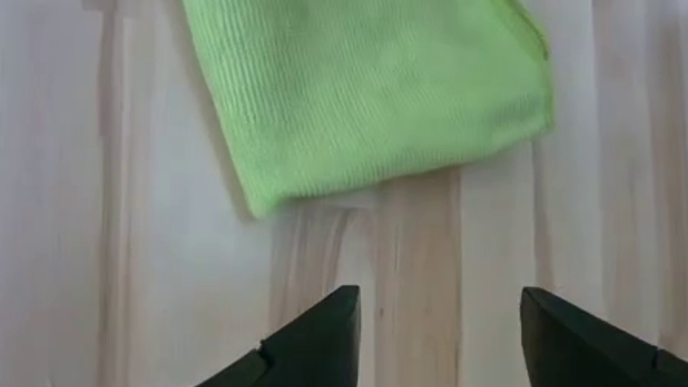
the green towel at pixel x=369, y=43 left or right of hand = Left.
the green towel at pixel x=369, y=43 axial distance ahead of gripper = 4.9 inches.
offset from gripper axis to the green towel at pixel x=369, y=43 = Left by 0.9 inches / up by 2.1 inches.
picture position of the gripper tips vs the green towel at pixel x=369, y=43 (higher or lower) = Lower.
